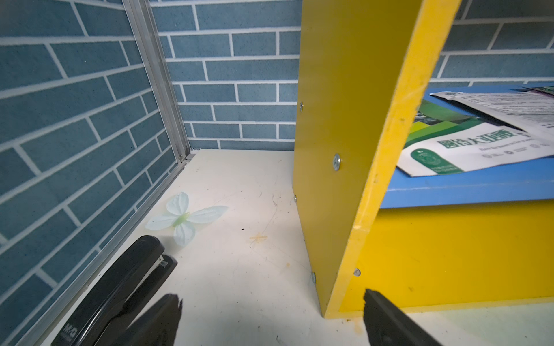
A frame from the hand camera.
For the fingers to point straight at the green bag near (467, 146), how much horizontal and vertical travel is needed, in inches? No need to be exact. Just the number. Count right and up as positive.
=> 5, 2
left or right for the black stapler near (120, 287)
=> left
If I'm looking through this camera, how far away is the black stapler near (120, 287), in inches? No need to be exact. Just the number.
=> 7
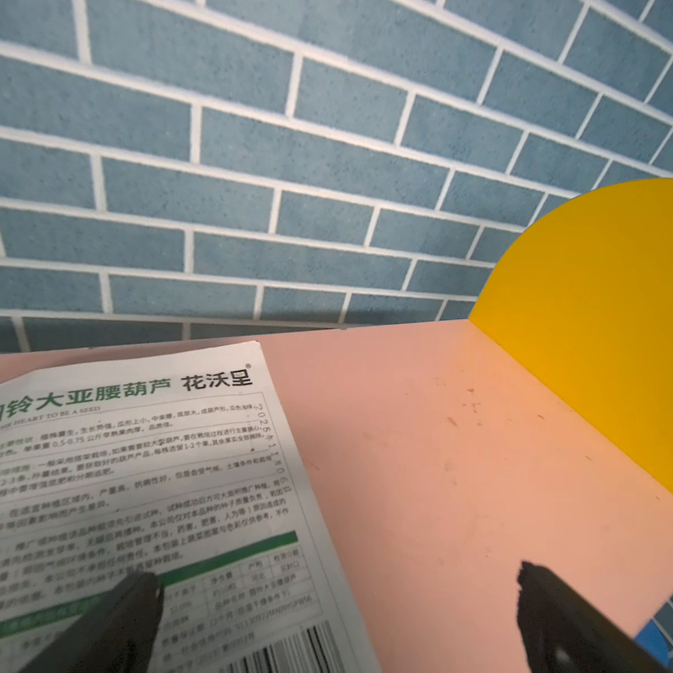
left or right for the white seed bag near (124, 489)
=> left
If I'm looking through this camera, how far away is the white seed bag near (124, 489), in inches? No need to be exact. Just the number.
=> 5
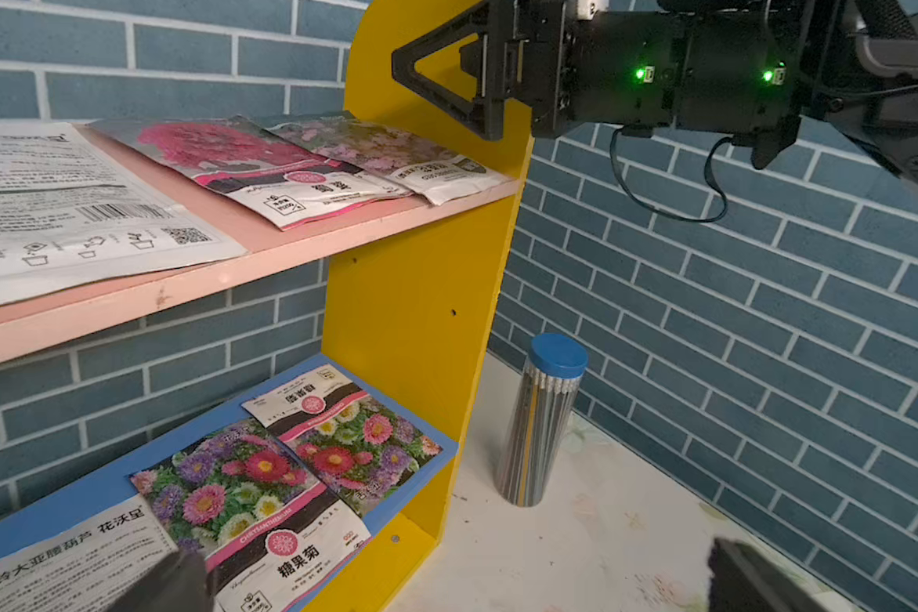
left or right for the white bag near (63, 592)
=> left
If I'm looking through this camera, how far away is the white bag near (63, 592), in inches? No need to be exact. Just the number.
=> 13
